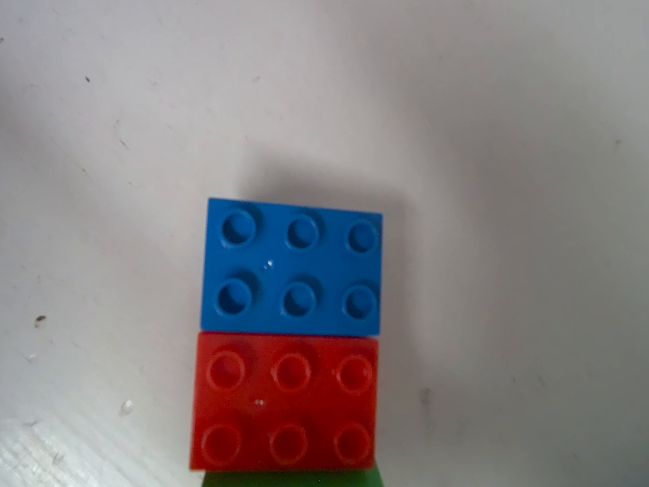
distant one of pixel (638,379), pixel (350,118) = Pixel (638,379).
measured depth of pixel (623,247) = 0.155 metres.
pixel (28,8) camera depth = 0.097 metres.
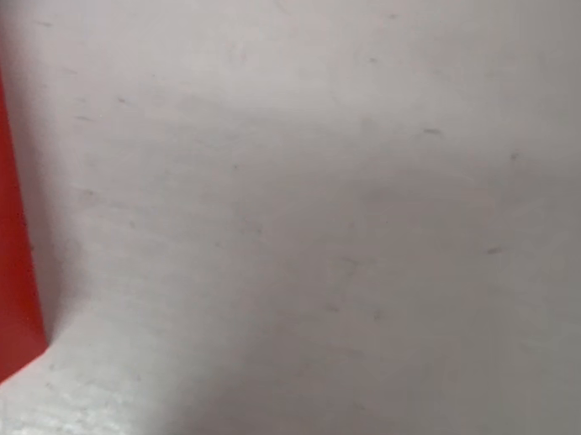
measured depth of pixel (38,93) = 0.096 metres.
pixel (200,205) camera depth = 0.100 metres.
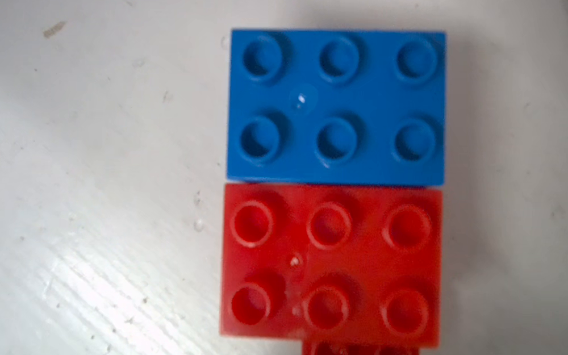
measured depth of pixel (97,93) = 0.117 metres.
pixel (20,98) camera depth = 0.121 metres.
